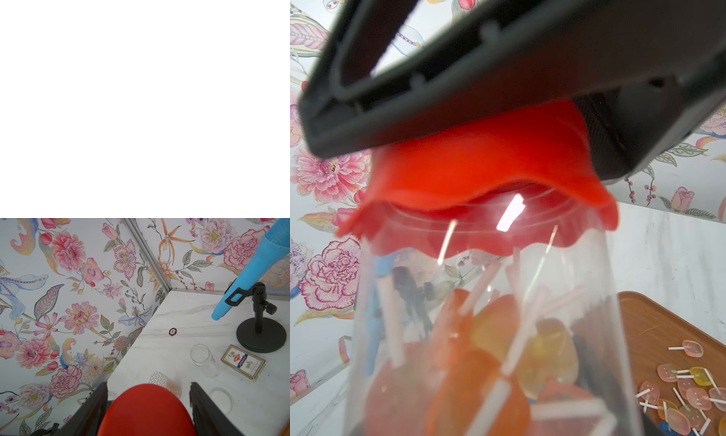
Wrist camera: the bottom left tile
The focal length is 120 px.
Operator: Estimate the card box near <242, 362>'s real width, not how big it looks in the image.
1. 0.059 m
2. 0.091 m
Robot: 1.
Operator: Tell me the distance from the camera to the card box near <242, 362>.
1. 0.654 m
2. 0.347 m
3. 0.098 m
4. 0.184 m
Robot: 2.
